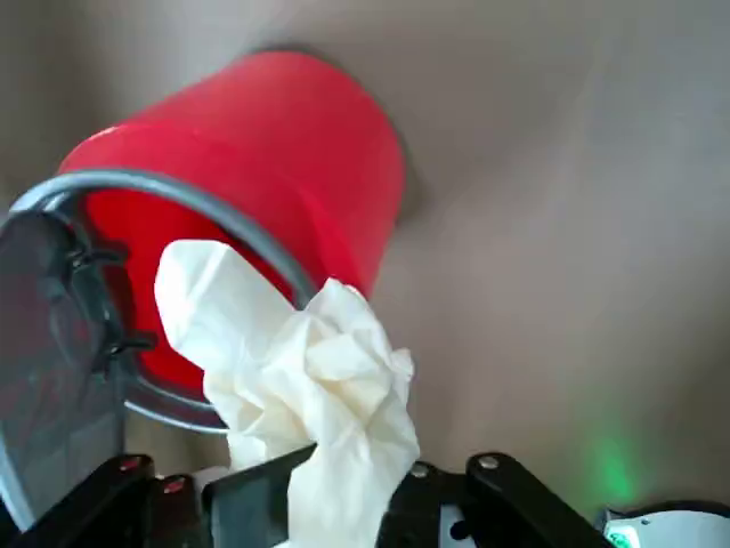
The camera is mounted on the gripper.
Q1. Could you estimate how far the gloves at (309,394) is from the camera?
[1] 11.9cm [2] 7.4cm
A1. [1]

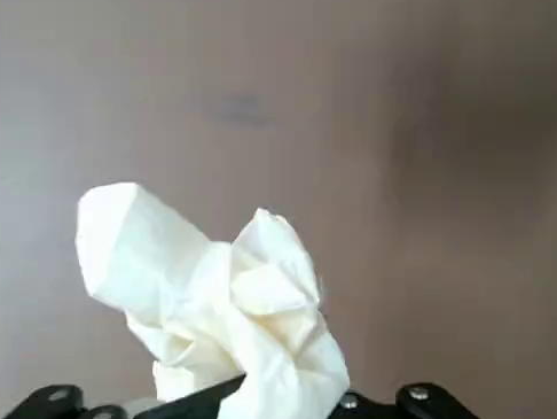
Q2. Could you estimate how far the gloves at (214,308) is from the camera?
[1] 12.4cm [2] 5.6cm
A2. [1]

